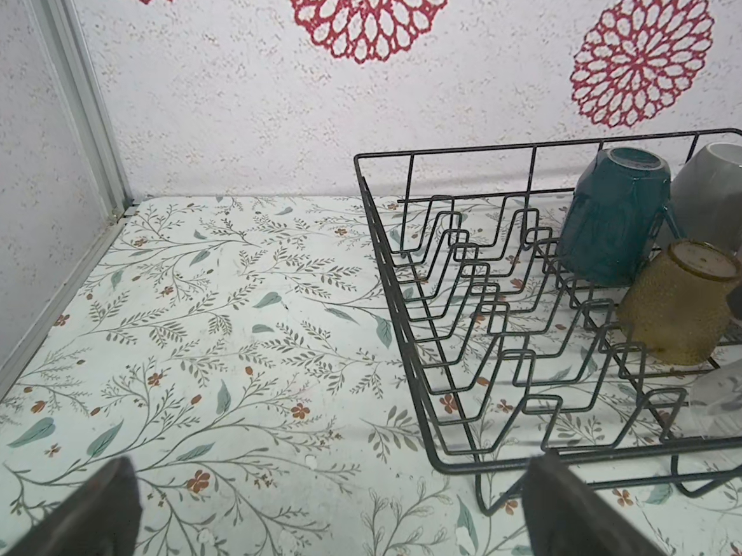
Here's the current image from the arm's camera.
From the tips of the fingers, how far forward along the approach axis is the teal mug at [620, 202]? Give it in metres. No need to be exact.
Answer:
0.30m
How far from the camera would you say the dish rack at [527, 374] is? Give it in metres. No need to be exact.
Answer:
0.37m
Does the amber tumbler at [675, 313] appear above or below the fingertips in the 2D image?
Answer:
Above
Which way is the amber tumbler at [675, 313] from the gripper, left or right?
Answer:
Right
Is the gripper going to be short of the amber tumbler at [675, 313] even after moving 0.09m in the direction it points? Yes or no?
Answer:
Yes
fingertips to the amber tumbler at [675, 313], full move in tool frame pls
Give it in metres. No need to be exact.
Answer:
Right by 0.27m; down by 0.12m; forward by 0.22m
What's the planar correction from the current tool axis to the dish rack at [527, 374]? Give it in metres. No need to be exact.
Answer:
Right by 0.16m; down by 0.18m
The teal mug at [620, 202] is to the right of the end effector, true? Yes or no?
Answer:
Yes
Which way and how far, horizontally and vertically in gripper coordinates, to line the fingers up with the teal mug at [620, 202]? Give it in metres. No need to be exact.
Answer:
Right by 0.25m; down by 0.06m
